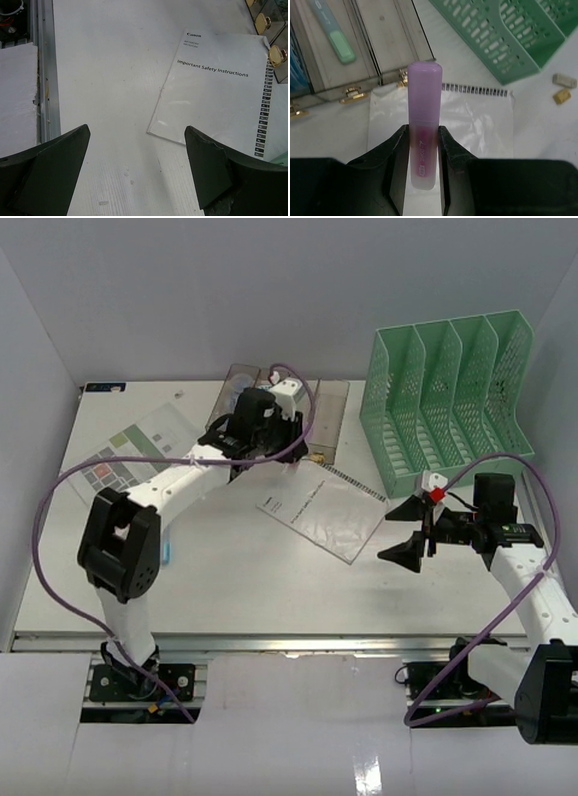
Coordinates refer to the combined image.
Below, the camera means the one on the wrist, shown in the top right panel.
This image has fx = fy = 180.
depth of the spiral-bound white Canon safety booklet at pixel [479, 121]: 0.312 metres
breadth of the translucent purple capped highlighter pen at pixel [424, 113]: 0.022 metres
depth to the translucent purple capped highlighter pen at pixel [424, 113]: 0.126 metres
the pale green highlighter at pixel [337, 42] distance from lens: 0.265 metres
